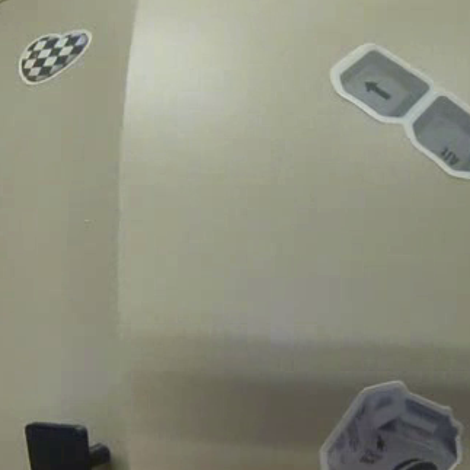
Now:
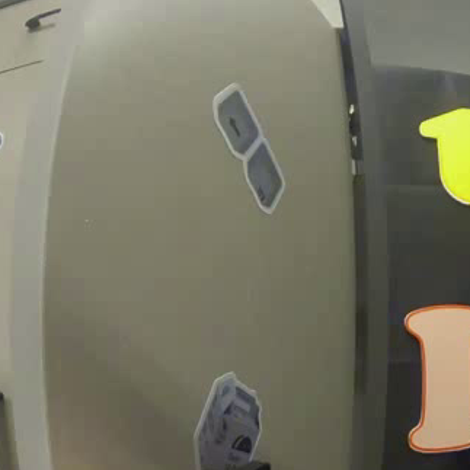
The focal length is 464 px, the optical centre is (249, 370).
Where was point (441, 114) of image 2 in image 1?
out of view
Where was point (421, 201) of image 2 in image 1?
out of view
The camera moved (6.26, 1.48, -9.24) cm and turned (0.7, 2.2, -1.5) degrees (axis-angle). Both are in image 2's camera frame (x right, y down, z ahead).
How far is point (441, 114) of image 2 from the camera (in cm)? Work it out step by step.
Same point in image 1: out of view, so can't triangulate
Estimated depth: about 62.7 cm
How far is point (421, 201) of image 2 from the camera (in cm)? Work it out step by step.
Same point in image 1: out of view, so can't triangulate
Estimated depth: about 64.8 cm
